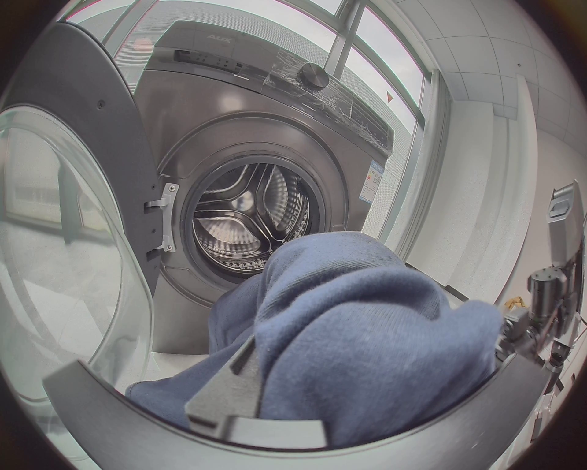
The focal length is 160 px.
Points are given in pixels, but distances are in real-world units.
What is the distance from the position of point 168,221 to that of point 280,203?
1.462 feet

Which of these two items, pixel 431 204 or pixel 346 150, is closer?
pixel 346 150

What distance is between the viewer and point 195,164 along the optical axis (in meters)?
0.230

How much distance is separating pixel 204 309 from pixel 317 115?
498 millimetres

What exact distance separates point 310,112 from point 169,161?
0.268 meters

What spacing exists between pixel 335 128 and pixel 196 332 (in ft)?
2.005

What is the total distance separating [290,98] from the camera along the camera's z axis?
0.764 feet

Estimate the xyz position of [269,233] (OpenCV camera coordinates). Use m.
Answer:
(-0.103, -0.001, 0.661)

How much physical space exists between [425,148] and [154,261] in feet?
7.631

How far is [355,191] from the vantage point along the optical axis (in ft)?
1.262

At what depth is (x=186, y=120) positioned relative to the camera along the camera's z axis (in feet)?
0.621

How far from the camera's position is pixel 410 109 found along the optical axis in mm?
1282

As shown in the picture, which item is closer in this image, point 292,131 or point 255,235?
point 292,131

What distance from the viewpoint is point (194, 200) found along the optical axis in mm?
249

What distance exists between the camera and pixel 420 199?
1557mm

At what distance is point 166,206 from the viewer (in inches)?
9.07

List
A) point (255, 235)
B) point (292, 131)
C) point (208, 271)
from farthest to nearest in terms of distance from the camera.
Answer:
point (255, 235) → point (208, 271) → point (292, 131)

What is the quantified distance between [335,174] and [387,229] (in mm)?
1820

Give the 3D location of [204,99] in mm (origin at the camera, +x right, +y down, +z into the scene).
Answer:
(-143, -215, 186)

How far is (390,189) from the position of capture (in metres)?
1.690

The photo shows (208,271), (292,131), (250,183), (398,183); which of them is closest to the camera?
(292,131)

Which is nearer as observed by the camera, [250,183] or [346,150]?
[346,150]

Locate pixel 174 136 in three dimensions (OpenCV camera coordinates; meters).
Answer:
(-0.192, -0.156, 0.192)
